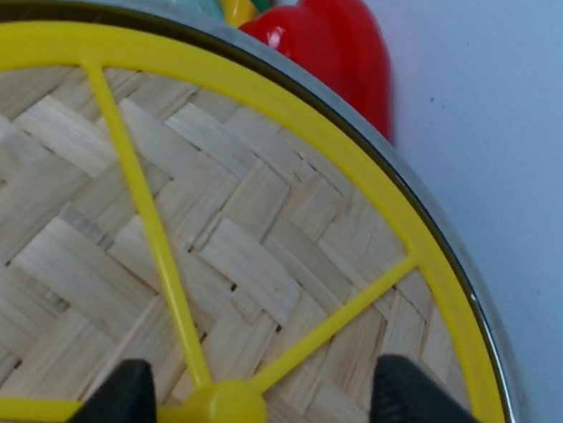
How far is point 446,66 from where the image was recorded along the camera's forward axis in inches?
10.49

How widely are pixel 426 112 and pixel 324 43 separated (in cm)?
5.2

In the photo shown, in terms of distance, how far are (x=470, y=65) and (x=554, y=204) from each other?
0.061m

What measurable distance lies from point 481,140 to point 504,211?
0.095 ft

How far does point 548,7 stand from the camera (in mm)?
225

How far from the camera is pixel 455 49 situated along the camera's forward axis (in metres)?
0.260

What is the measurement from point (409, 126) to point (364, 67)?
0.111 feet

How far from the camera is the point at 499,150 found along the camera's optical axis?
254 millimetres

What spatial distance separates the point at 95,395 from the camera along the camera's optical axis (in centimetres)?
9.8

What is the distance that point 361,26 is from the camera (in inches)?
11.07

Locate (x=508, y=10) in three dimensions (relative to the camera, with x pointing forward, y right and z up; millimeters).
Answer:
(238, 80, 71)

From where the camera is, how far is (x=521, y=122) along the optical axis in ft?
0.797

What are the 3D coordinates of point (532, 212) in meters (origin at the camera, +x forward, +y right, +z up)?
(0.247, 0.093, 0.000)

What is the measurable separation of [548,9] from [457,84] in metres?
0.047

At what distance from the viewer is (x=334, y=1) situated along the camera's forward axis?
0.935 feet

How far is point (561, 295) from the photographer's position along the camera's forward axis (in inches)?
9.71

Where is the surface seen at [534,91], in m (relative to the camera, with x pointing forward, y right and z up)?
(0.236, 0.088, 0.042)
